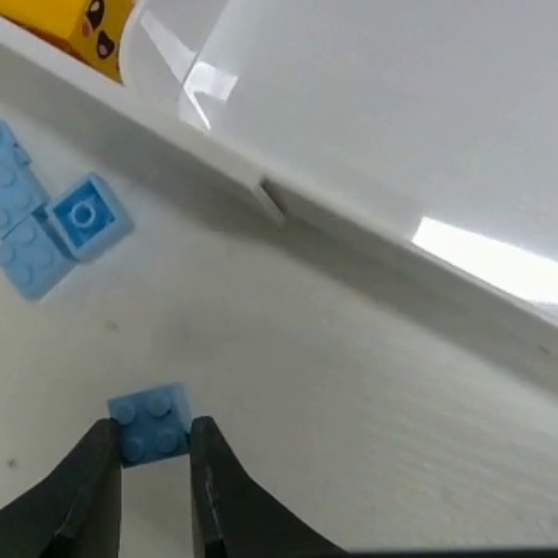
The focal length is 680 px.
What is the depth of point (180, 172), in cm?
17.7
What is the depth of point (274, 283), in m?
0.170
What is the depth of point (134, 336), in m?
0.180
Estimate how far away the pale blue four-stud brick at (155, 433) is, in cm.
15.5
